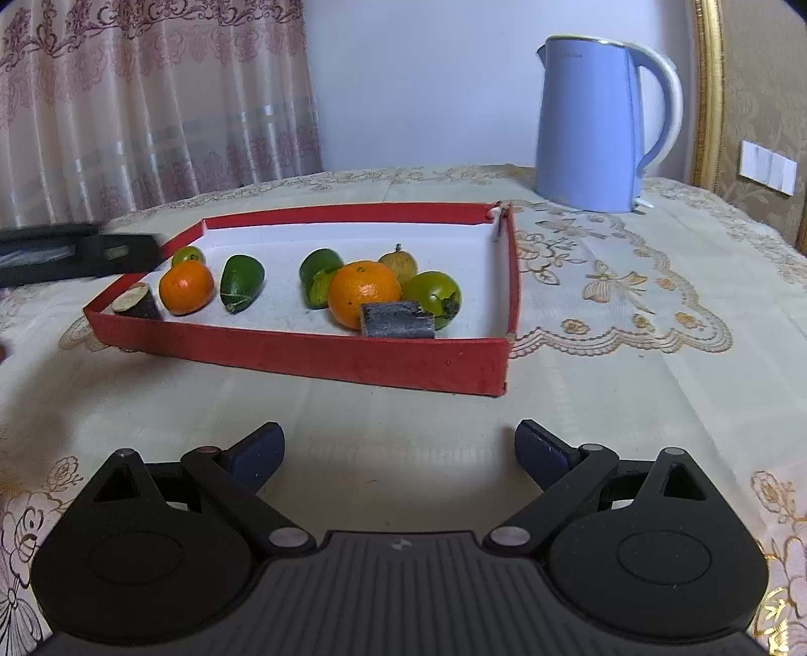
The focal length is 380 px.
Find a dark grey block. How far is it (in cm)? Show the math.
Pixel: (399, 319)
Edges: (360, 319), (435, 319)
Apparent span = 435 − 360 = 75 px
True span ≈ 3.5 cm
Distance from the camera = focal length × true span / apparent span = 380 × 3.5 / 75 = 17.7 cm
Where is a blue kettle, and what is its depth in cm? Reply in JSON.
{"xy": [588, 126], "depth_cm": 36.2}
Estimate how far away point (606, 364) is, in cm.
18.9
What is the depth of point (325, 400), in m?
0.18
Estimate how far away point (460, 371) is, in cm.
17.1
